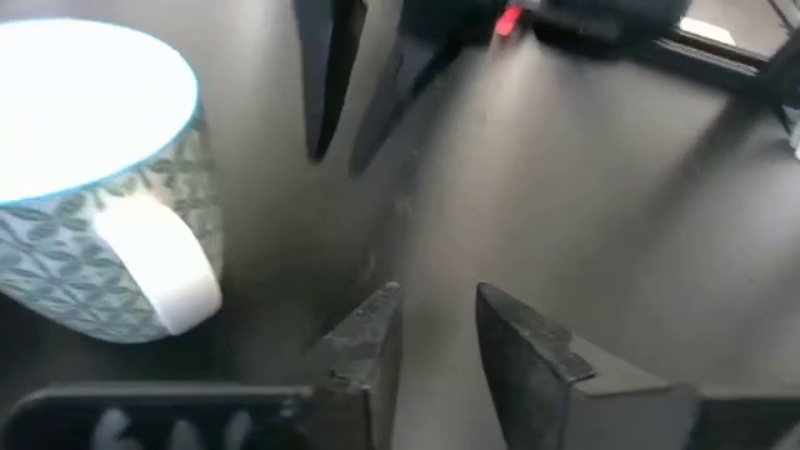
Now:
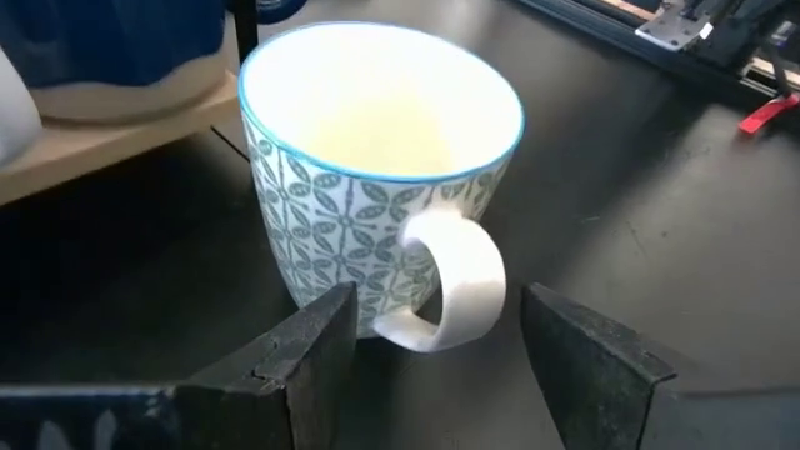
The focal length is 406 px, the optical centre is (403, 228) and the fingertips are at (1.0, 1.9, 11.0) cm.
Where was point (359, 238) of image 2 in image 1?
[55, 257]
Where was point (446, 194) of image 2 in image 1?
[118, 192]
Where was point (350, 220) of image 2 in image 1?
[28, 245]
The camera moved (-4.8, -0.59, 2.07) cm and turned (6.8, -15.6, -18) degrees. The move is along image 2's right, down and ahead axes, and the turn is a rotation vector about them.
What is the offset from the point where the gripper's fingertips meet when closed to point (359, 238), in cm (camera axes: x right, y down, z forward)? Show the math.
Same point in image 1: (55, 257)
Lens distortion: small
Without the rotation = (55, 257) rotated by (-6.8, 15.6, 18) degrees = (212, 220)
Shift in x = 212 - 359 = -147 px
Pixels from centre = 212 - 403 = -191 px
Depth = (focal length * move right - pixels from centre * move ahead) / shift = (406 * (-4.8) - (-191) * 2.07) / (-147) = (-1948.8 - (-395.37)) / (-147) = -1553.43 / (-147) = 10.6 cm
Right of the camera = (x - centre x) * depth / focal length = (359 - 403) * 10.6 / 406 = -1.1 cm
Down from the camera = (y - centre y) * depth / focal length = (238 - 228) * 10.6 / 406 = 0.3 cm
From the fingertips = (right, down, depth) - fingertips = (-1.1, 0.3, 10.6) - (1.0, 1.9, 11.0) = (-2.1, -1.6, -0.4) cm
Would closing now pinch that exact spot? maybe
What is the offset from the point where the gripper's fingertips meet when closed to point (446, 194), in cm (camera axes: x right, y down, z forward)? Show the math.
Same point in image 1: (118, 192)
Lens distortion: small
Without the rotation = (118, 192) rotated by (-6.8, 15.6, 18) degrees = (274, 183)
Shift in x = 274 - 446 = -172 px
Pixels from centre = 274 - 403 = -129 px
Depth = (focal length * move right - pixels from centre * move ahead) / shift = (406 * (-4.8) - (-129) * 2.07) / (-172) = (-1948.8 - (-267.03)) / (-172) = -1681.77 / (-172) = 9.8 cm
Right of the camera = (x - centre x) * depth / focal length = (446 - 403) * 9.8 / 406 = 1.0 cm
Down from the camera = (y - centre y) * depth / focal length = (194 - 228) * 9.8 / 406 = -0.8 cm
From the fingertips = (right, down, depth) - fingertips = (1.0, -0.8, 9.8) - (1.0, 1.9, 11.0) = (0.0, -2.7, -1.2) cm
Would closing now pinch that exact spot? no
